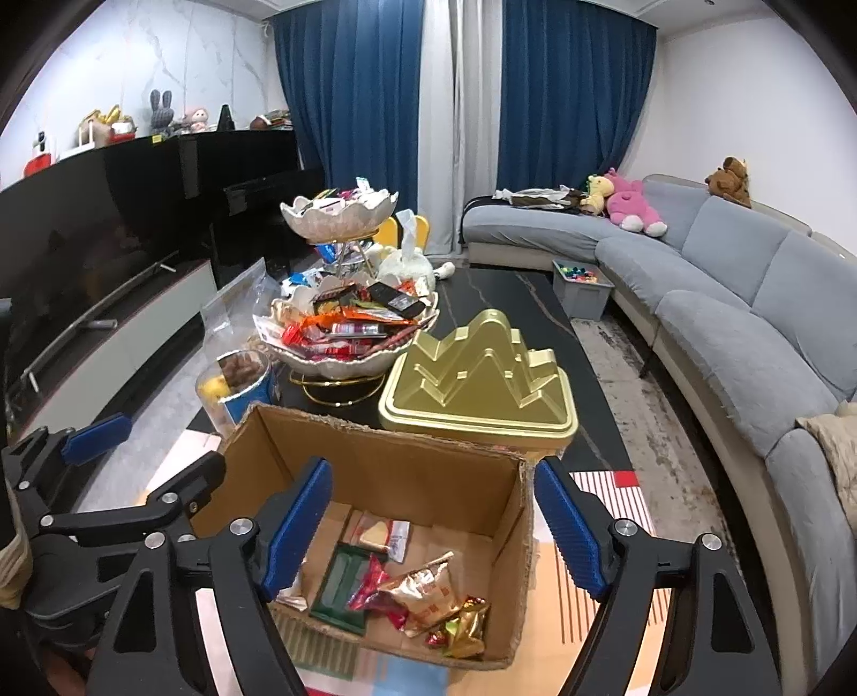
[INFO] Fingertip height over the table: 23 cm
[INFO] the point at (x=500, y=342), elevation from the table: 17 cm
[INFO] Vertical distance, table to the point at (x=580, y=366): 0 cm
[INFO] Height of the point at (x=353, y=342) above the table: 10 cm
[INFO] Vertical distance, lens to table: 34 cm
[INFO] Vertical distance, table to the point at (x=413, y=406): 11 cm
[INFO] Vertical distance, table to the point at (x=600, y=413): 0 cm
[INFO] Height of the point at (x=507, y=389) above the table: 14 cm
